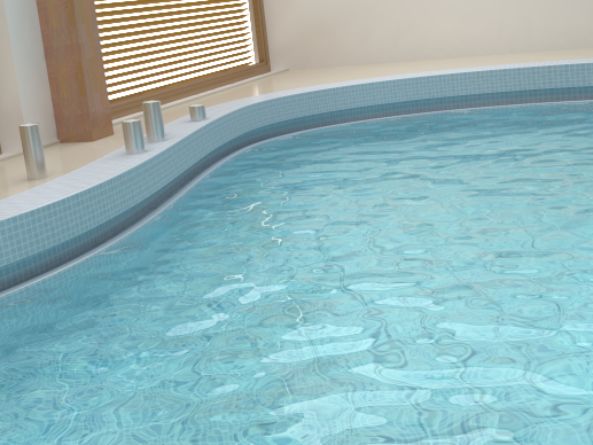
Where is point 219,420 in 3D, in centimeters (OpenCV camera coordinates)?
(-22, 58, 298)

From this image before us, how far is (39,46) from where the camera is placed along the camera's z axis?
7.38m

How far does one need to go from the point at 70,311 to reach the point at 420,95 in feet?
17.6

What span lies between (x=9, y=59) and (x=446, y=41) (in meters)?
5.72

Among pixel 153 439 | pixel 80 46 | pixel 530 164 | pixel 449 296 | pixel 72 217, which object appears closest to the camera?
pixel 153 439

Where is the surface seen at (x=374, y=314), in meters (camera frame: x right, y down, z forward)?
(0.29, 0.34, 3.76)

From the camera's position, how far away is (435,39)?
11420 millimetres

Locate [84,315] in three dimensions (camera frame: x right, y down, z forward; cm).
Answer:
(-85, 38, 414)

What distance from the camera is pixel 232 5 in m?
11.7

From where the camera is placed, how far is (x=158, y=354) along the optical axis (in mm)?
3590

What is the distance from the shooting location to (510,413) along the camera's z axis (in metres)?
2.80

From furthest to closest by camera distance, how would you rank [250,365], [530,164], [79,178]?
[530,164] > [79,178] > [250,365]

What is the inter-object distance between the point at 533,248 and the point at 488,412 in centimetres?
170

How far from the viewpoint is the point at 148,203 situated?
6.10 metres

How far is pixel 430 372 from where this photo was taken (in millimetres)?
3158

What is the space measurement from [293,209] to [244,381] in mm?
2513

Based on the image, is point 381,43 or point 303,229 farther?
point 381,43

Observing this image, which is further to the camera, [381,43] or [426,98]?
[381,43]

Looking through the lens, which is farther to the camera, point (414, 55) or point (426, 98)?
point (414, 55)

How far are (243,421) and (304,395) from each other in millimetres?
230

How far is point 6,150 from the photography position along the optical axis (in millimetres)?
7293

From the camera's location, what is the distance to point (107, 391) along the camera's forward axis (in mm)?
3303

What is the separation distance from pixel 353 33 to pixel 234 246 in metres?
7.15
